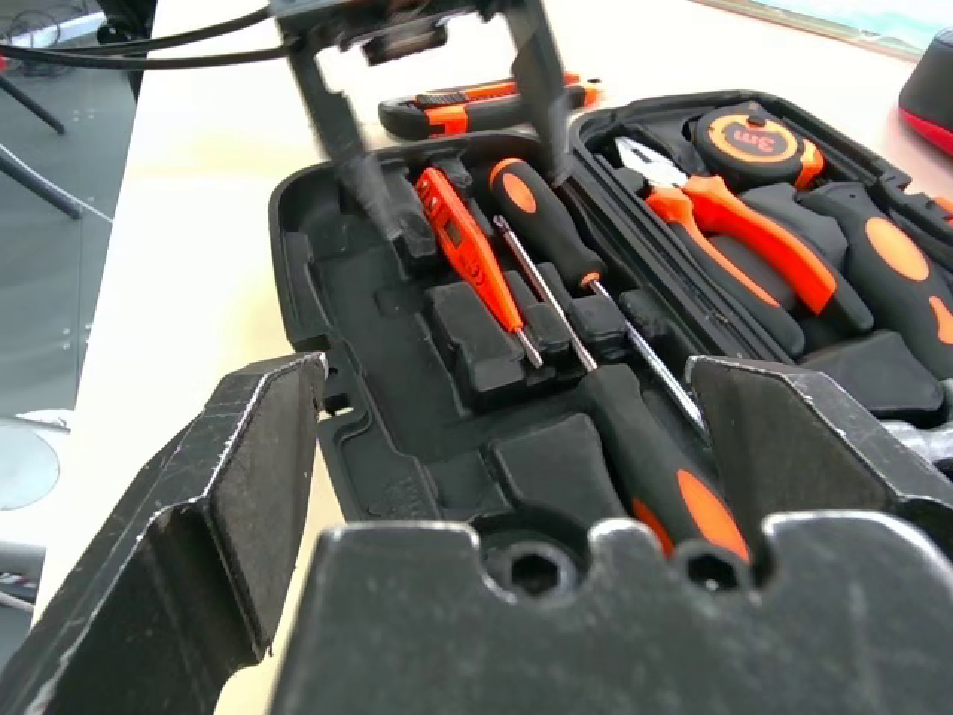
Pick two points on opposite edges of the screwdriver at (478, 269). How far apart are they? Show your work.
True size ≈ 1.5 cm
Edges: (464, 279), (495, 260)
Size in pixels = √((495 − 464)² + (279 − 260)²) = 36 px
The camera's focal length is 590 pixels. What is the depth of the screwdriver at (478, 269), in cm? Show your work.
Distance = focal length × true size / size in pixels = 590 × 1.5 / 36 = 24.6 cm
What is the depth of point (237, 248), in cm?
27.5
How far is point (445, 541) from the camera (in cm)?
5.1
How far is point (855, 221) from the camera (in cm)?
26.3
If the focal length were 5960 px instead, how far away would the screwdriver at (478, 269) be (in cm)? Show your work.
Distance = focal length × true size / size in pixels = 5960 × 1.5 / 36 = 248.3 cm
